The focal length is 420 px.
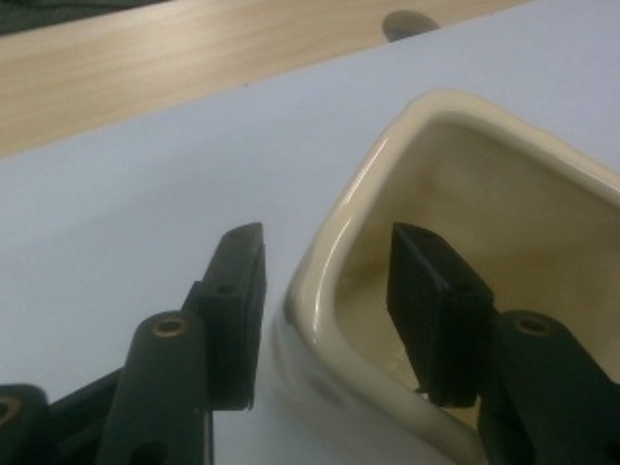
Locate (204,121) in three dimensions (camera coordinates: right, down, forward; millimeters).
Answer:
(-55, -58, 216)

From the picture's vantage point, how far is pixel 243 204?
201 mm

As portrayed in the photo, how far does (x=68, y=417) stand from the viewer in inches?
2.39

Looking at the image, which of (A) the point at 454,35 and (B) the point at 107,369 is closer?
(B) the point at 107,369

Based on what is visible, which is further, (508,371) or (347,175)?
(347,175)

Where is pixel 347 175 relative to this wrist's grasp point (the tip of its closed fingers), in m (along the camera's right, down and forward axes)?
(0.015, -0.036, 0.108)

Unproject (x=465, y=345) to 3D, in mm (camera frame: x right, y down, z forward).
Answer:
(29, 21, 79)

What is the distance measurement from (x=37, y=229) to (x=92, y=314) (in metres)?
0.047

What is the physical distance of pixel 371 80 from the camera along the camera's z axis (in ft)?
0.831

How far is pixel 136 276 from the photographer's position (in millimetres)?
176

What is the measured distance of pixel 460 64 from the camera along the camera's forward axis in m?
0.276

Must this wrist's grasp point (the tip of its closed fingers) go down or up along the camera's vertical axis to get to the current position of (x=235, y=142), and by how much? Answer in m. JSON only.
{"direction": "up", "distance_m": 0.053}

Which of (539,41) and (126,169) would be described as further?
(539,41)

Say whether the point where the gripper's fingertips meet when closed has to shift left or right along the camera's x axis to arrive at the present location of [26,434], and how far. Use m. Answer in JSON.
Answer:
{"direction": "left", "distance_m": 0.040}

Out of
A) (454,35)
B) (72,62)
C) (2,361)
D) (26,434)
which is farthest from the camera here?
(454,35)

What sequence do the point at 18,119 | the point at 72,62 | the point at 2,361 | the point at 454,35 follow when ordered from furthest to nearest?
1. the point at 454,35
2. the point at 72,62
3. the point at 18,119
4. the point at 2,361

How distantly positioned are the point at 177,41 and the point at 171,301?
0.179 meters

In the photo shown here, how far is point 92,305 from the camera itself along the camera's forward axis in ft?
0.547

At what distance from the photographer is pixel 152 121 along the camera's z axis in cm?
21.0

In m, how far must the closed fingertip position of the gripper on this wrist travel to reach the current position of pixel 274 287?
0.079

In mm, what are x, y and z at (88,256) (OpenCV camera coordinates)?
(-95, 10, 174)

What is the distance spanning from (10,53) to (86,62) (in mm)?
43

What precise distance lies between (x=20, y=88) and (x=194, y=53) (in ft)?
0.339

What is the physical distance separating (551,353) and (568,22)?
34.7cm

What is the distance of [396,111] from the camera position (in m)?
0.247

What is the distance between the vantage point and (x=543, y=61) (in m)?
0.296

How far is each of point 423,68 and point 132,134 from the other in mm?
180
